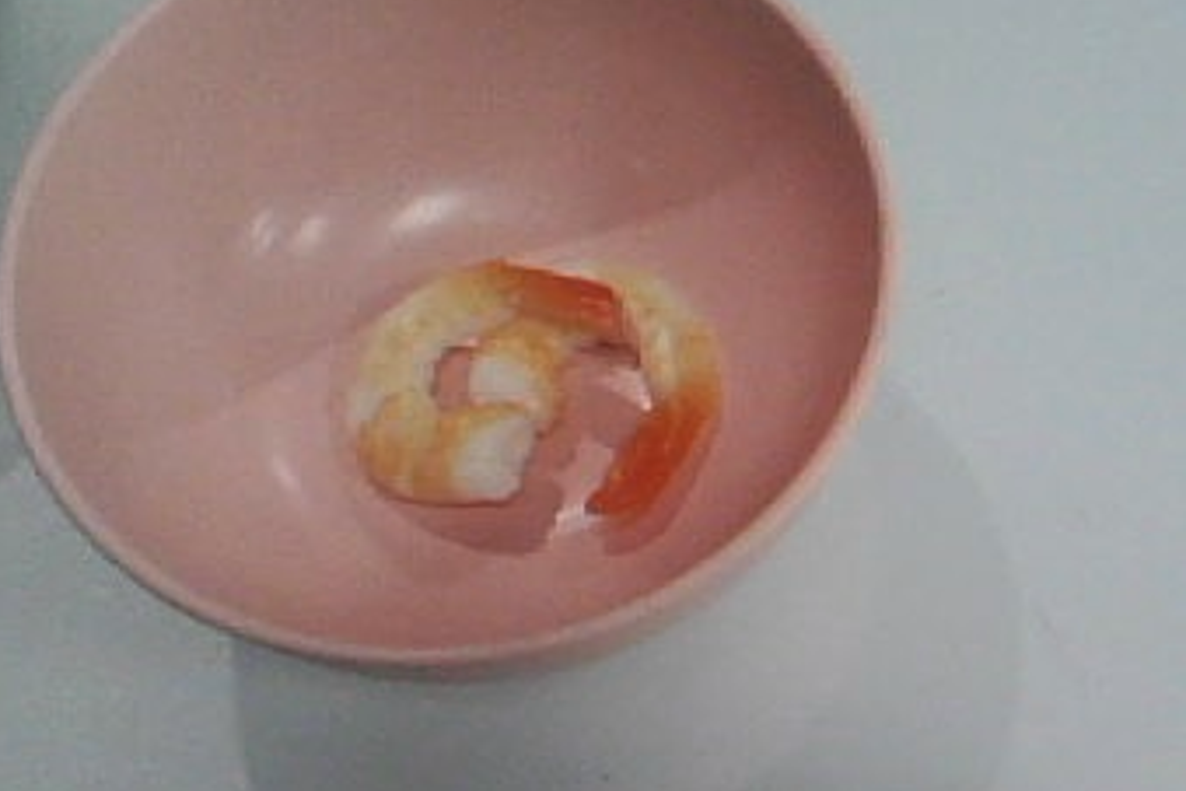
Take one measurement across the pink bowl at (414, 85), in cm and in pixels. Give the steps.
Actual size ~ 13.2 cm
Edges: (2, 263), (887, 293)
Size in pixels = sqrt((887 - 2)**2 + (293 - 263)**2) = 886 px
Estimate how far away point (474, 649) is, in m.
0.244
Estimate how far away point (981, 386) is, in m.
0.325
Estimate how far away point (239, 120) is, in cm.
29.1
